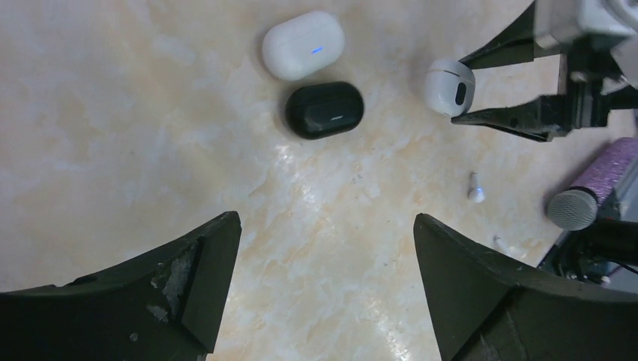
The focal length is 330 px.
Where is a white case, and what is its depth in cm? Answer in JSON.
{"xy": [304, 43], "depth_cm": 22.8}
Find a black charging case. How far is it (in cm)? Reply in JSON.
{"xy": [324, 105], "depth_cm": 23.9}
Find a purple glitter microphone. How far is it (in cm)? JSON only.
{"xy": [575, 204], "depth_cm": 41.1}
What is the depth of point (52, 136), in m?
0.180
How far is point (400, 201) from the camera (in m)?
0.311
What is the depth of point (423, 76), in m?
0.318
